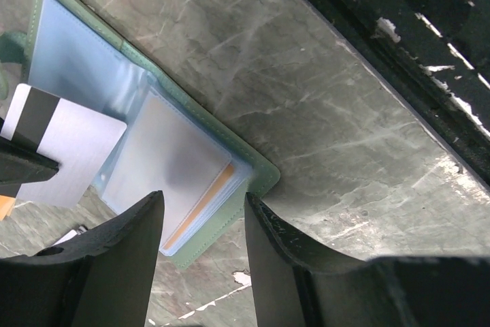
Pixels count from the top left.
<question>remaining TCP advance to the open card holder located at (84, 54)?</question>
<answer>2.5 inches</answer>
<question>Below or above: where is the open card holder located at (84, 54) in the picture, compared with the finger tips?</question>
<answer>above</answer>
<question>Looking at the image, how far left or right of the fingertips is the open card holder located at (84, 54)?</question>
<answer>2.6 inches to the left</answer>
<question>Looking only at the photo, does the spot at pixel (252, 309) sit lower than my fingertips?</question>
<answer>yes</answer>
